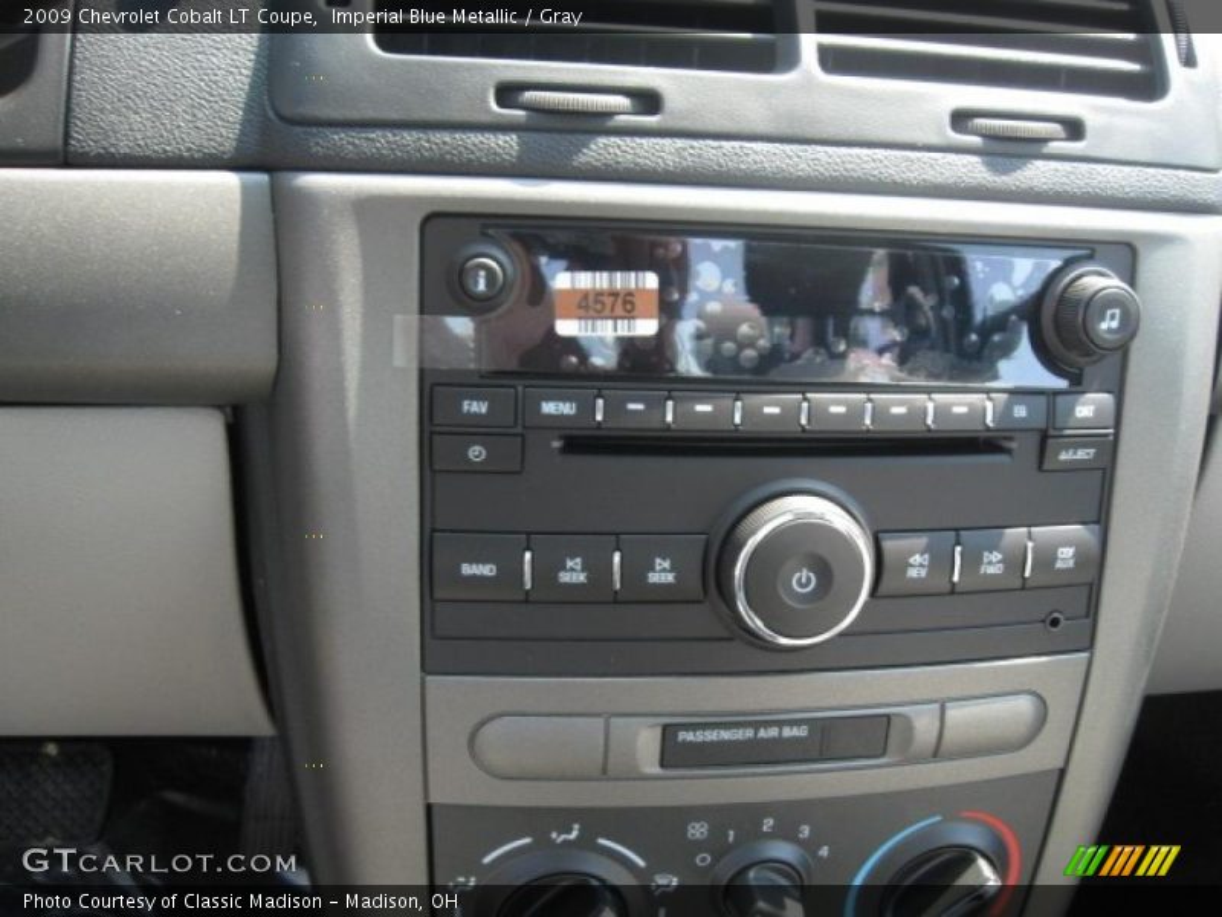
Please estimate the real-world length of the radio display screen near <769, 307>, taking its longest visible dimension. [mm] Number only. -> 154
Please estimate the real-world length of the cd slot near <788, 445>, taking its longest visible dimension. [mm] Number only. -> 122
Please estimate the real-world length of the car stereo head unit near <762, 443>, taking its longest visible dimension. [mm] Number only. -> 183
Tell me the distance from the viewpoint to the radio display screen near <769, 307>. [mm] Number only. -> 444
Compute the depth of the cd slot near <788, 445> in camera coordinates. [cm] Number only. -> 45.0
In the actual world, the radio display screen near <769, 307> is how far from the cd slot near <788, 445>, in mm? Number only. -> 37
